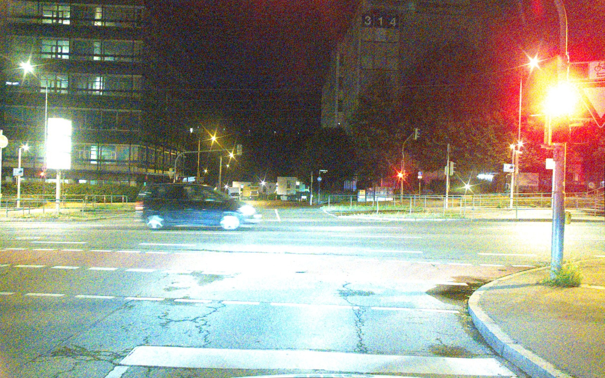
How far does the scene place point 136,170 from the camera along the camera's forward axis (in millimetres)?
59022

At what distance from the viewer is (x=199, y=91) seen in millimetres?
27843

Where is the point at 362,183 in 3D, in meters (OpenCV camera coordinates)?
(6.65, -0.30, 61.58)

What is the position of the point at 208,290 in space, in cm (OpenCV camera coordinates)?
(-150, 151, 771)

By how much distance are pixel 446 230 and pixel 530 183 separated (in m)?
40.2

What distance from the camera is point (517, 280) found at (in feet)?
29.6

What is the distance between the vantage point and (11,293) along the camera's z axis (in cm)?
718

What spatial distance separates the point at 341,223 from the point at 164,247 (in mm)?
10229

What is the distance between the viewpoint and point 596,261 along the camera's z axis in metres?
11.4

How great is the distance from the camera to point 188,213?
18091 millimetres

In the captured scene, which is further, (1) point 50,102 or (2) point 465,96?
(1) point 50,102

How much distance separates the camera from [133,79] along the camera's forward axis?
192ft

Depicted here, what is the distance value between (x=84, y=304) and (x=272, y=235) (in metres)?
10.3

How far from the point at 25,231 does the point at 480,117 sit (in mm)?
44043

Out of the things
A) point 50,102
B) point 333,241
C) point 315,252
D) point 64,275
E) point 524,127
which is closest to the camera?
point 64,275

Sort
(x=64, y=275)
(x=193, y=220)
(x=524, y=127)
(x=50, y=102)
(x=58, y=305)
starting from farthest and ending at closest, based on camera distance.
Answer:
(x=50, y=102) > (x=524, y=127) > (x=193, y=220) > (x=64, y=275) > (x=58, y=305)

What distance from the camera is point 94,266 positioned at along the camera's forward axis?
9.69 m

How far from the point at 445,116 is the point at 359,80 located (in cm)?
1405

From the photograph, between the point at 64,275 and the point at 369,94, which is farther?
the point at 369,94

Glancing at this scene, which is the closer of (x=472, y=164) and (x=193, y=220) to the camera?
(x=193, y=220)

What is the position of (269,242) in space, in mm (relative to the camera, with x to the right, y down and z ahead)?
(-1094, 1564, 14847)

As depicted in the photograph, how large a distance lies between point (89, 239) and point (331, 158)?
4431 cm

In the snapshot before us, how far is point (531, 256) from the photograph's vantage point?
12797 millimetres
